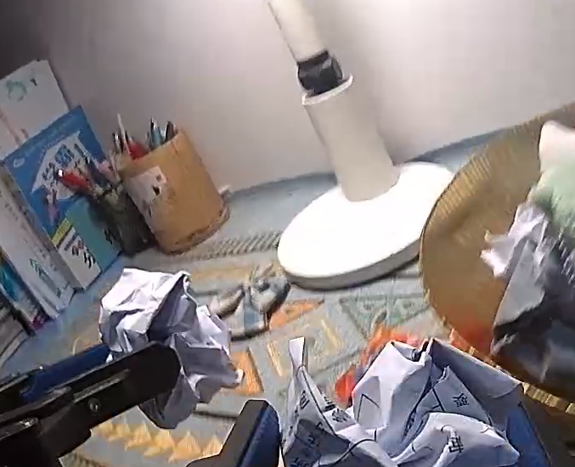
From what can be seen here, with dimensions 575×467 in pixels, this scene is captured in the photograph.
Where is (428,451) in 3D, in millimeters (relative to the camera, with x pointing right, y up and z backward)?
(27, -44, -96)

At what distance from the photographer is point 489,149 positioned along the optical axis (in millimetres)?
295

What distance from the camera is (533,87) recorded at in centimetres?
39.1

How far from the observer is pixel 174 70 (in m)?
0.583

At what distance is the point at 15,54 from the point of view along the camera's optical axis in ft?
2.352

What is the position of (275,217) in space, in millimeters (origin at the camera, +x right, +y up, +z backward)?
(-13, 17, -557)

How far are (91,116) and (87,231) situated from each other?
16.1 centimetres

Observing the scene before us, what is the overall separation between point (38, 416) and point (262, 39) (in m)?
0.435

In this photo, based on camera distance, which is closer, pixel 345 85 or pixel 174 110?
pixel 345 85

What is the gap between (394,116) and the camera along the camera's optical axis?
477 mm

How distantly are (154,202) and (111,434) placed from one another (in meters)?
0.281

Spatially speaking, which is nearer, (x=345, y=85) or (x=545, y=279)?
(x=545, y=279)

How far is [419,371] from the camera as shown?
0.365ft

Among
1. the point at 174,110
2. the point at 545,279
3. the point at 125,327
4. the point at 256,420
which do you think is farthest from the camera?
the point at 174,110

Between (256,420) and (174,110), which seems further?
(174,110)

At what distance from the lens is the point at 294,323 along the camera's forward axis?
0.375 meters

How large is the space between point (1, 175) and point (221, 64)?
326 millimetres

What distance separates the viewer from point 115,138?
2.255 ft

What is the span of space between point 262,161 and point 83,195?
0.896 feet

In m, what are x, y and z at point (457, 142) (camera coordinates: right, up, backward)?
(0.153, 0.086, -0.458)

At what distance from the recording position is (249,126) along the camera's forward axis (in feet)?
1.889

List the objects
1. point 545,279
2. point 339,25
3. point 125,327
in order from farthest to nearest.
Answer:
point 339,25 → point 125,327 → point 545,279

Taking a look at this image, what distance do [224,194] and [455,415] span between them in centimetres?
56.9
